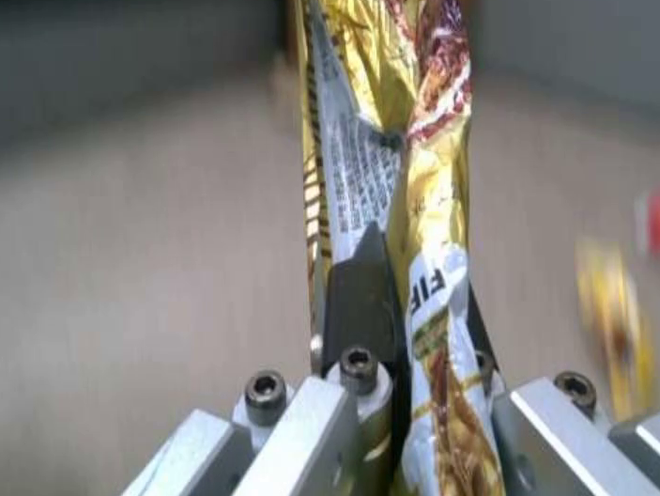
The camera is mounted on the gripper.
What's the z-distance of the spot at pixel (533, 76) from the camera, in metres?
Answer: 1.127
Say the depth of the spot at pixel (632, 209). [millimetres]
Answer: 691
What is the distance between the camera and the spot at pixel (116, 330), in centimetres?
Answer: 46.2
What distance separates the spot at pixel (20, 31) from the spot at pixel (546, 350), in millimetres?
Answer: 874
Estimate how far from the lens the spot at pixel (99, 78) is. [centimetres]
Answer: 88.2
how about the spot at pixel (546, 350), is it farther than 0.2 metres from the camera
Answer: yes
